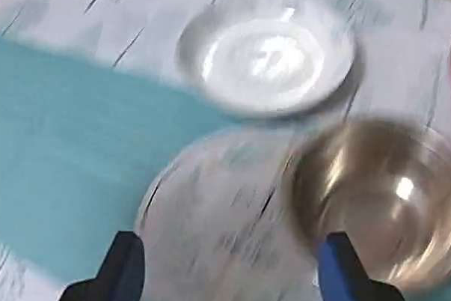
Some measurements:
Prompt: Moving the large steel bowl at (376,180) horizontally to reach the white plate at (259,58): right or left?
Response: left

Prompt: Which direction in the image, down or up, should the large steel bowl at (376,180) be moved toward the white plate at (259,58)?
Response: up

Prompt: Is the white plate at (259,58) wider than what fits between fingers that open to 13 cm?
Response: Yep

